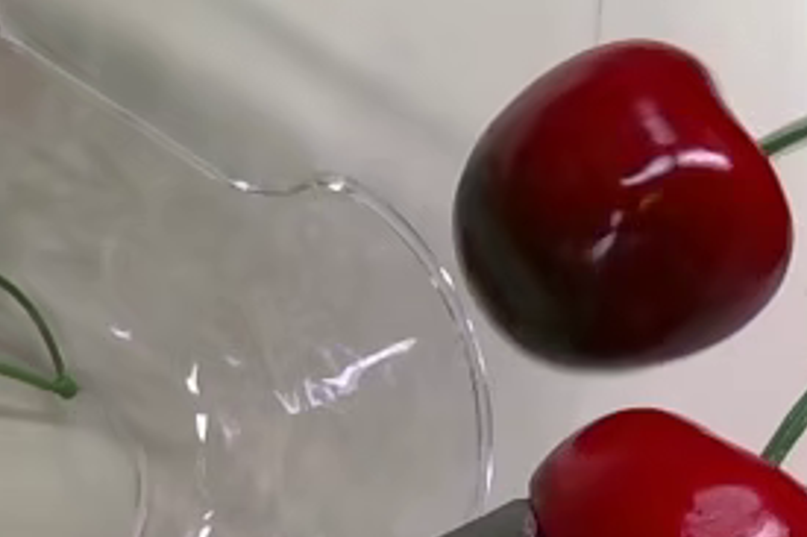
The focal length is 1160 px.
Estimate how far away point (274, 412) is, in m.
0.257
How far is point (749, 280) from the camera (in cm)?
10.2
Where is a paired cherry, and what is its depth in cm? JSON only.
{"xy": [617, 209], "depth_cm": 9.7}
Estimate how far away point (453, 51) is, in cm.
32.3
